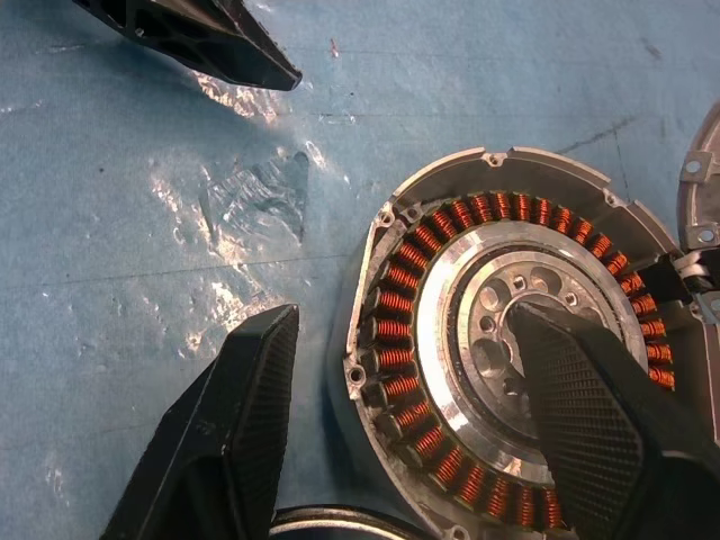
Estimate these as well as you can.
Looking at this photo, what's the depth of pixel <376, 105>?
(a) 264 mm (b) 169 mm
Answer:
b
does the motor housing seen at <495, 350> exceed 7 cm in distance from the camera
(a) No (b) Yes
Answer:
b
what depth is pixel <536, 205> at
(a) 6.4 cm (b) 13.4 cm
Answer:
b
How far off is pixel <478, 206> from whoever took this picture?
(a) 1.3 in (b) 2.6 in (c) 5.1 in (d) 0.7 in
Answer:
c
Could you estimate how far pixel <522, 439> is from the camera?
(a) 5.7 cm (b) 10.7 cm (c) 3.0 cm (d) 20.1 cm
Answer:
b
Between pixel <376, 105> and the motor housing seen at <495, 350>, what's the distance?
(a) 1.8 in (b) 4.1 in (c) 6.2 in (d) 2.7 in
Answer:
b
